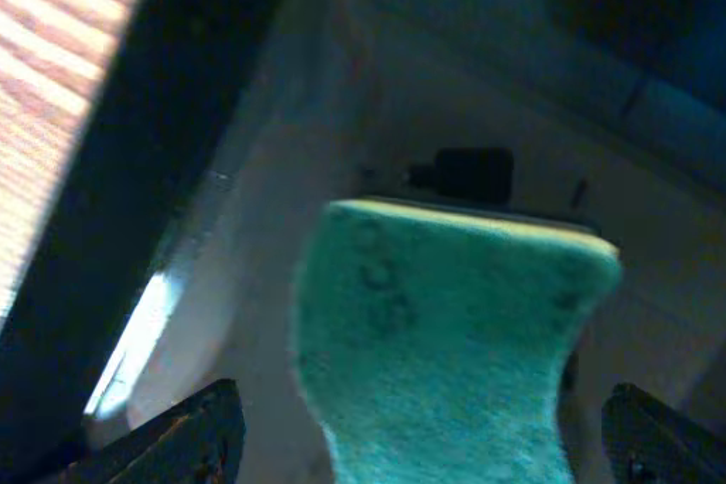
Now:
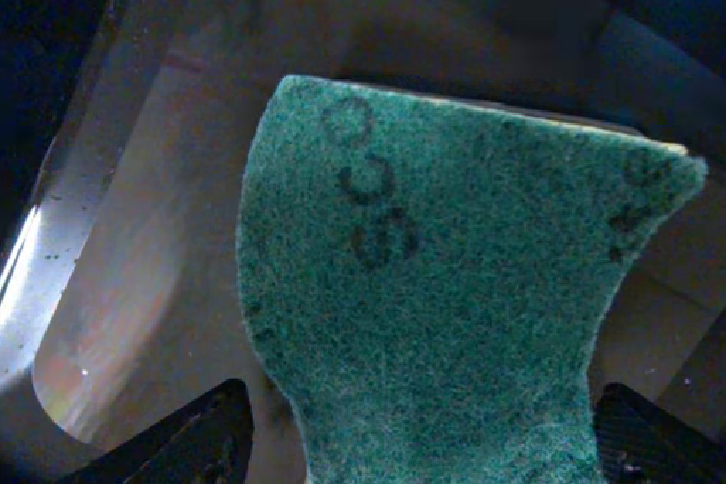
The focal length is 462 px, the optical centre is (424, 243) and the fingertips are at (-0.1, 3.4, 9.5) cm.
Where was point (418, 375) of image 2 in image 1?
[417, 413]
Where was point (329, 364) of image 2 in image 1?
[354, 403]
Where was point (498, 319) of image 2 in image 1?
[475, 372]
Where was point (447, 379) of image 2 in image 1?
[439, 416]
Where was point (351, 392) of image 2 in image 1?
[369, 424]
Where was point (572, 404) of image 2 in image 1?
[539, 440]
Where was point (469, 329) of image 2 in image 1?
[453, 379]
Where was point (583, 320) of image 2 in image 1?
[539, 373]
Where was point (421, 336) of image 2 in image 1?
[419, 384]
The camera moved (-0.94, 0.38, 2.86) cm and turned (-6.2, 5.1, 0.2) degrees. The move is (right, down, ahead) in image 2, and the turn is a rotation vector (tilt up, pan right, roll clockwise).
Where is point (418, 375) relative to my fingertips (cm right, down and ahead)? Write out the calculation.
Same point in image 1: (417, 413)
Lens distortion: small
With the camera's turn undone = (417, 413) rotated by (6.2, -5.1, -0.2) degrees = (377, 359)
Parallax in x = 377 - 418 = -41 px
Pixels from centre = 377 - 424 = -47 px
Depth = (focal length * move right - pixels from centre * move ahead) / parallax = (462 * (-0.94) - (-47) * 2.86) / (-41) = (-434.28 - (-134.42)) / (-41) = -299.86 / (-41) = 7.3 cm
Right of the camera = (x - centre x) * depth / focal length = (418 - 424) * 7.3 / 462 = -0.1 cm
Down from the camera = (y - centre y) * depth / focal length = (375 - 243) * 7.3 / 462 = 2.1 cm
From the fingertips = (right, down, depth) - fingertips = (-0.1, 2.1, 7.3) - (-0.1, 3.4, 9.5) = (0.0, -1.3, -2.2) cm
If I closed now, would that point be between the fingertips? no
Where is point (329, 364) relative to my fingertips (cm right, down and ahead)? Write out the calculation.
Same point in image 1: (354, 403)
Lens distortion: small
With the camera's turn undone = (354, 403) rotated by (6.2, -5.1, -0.2) degrees = (315, 351)
Parallax in x = 315 - 329 = -14 px
Pixels from centre = 315 - 424 = -109 px
Depth = (focal length * move right - pixels from centre * move ahead) / parallax = (462 * (-0.94) - (-109) * 2.86) / (-14) = (-434.28 - (-311.74)) / (-14) = -122.54 / (-14) = 8.8 cm
Right of the camera = (x - centre x) * depth / focal length = (329 - 424) * 8.8 / 462 = -1.8 cm
Down from the camera = (y - centre y) * depth / focal length = (364 - 243) * 8.8 / 462 = 2.3 cm
From the fingertips = (right, down, depth) - fingertips = (-1.8, 2.3, 8.8) - (-0.1, 3.4, 9.5) = (-1.7, -1.1, -0.7) cm
If I closed now, would that point be between the fingertips? maybe
